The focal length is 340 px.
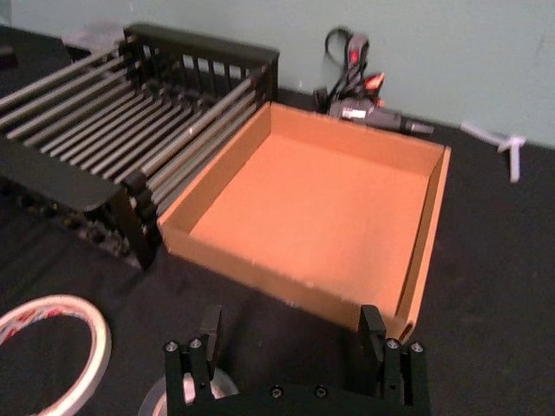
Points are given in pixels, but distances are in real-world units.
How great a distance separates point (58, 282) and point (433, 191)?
1.081 feet

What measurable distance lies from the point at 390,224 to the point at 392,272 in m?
0.052

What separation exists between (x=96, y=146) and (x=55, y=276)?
0.531 feet

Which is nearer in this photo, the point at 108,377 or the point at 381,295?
the point at 108,377

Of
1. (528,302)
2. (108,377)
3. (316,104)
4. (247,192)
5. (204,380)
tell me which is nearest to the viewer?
(204,380)

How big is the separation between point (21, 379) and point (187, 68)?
14.93 inches

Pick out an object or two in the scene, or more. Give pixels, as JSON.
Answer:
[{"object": "silver tape", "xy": [189, 389]}]

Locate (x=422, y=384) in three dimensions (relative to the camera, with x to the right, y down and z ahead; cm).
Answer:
(6.0, 7.2, 14.1)

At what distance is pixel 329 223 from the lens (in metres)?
0.315

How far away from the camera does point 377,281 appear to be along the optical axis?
0.274 metres

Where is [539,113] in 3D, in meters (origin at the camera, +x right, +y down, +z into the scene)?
(0.287, -0.111, 0.374)

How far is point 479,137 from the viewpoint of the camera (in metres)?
0.406

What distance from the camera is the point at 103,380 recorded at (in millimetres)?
223

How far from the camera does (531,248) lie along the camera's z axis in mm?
295

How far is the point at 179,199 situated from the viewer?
0.284 m

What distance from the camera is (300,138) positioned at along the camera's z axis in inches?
15.59

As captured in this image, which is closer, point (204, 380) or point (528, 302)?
point (204, 380)

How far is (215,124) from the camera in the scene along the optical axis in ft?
1.041
